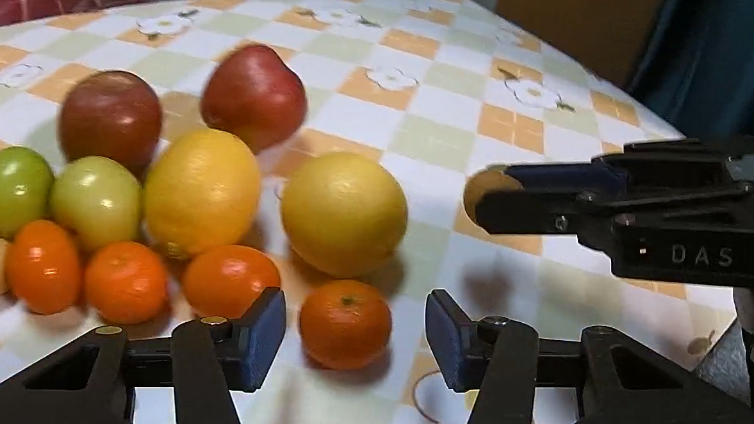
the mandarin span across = 0.037m.
